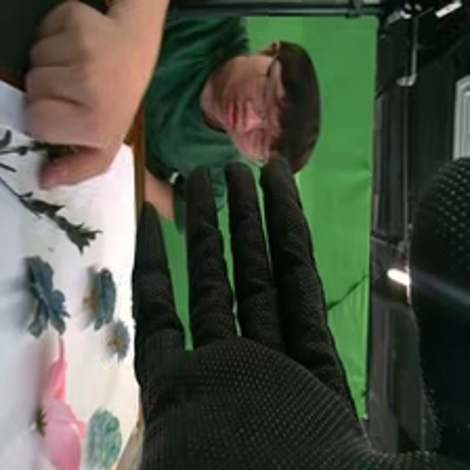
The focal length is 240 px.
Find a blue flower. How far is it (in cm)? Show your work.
Pixel: (105, 439)
Endpoints: (89, 439), (120, 439)
Size in pixels = 120 − 89 = 31 px
Physical size ≈ 3.9 cm
Distance from the camera = focal length × physical size ÷ size in pixels = 240 × 3.9 ÷ 31 = 30.2 cm
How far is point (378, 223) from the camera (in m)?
3.166
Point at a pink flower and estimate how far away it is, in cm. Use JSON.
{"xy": [61, 435], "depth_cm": 23.2}
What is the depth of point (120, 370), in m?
0.398
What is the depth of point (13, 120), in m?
0.207
